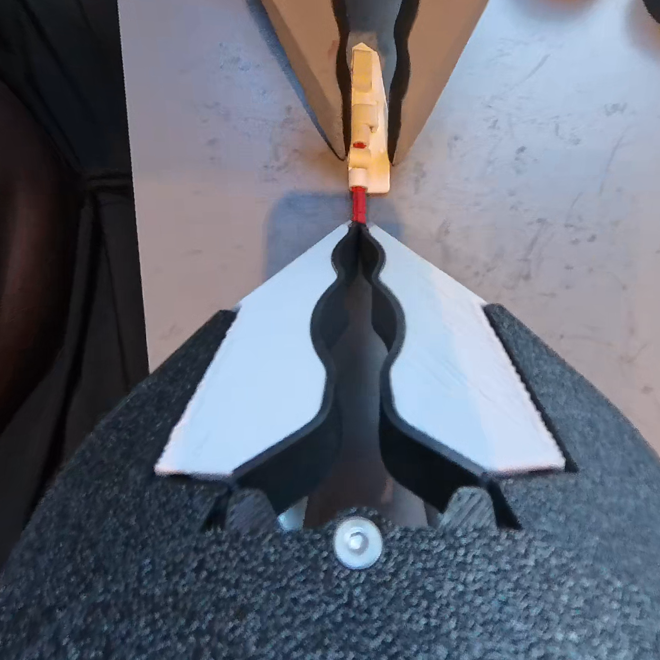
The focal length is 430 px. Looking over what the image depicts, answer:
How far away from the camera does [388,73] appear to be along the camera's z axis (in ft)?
0.499

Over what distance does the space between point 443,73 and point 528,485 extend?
0.372 ft

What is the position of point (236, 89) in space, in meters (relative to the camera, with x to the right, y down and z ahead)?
(-0.036, -0.096, 0.158)

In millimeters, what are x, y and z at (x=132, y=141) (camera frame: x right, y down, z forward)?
(-75, -74, 160)

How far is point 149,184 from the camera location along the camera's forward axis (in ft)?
0.519

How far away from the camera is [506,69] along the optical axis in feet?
0.485

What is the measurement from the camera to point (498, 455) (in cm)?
6.8

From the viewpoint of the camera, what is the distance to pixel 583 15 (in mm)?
146

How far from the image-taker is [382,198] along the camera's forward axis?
0.492ft

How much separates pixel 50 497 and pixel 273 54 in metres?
0.161

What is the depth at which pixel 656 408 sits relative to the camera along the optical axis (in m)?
0.137

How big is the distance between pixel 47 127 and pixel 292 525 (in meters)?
0.277

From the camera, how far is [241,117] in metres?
0.157

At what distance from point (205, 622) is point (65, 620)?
0.015m

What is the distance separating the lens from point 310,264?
0.111 m

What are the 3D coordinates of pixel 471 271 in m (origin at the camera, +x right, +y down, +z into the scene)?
(0.051, -0.022, 0.145)
